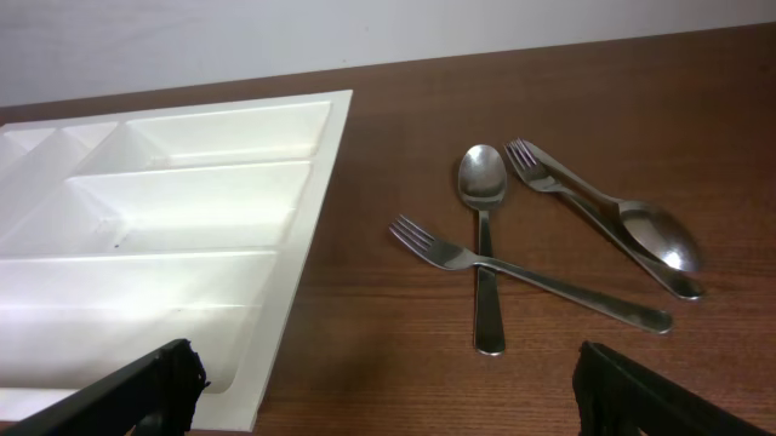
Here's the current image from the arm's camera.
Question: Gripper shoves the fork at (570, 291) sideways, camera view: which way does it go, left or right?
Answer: Right.

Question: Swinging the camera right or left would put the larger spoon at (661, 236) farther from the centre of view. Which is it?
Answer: Left.

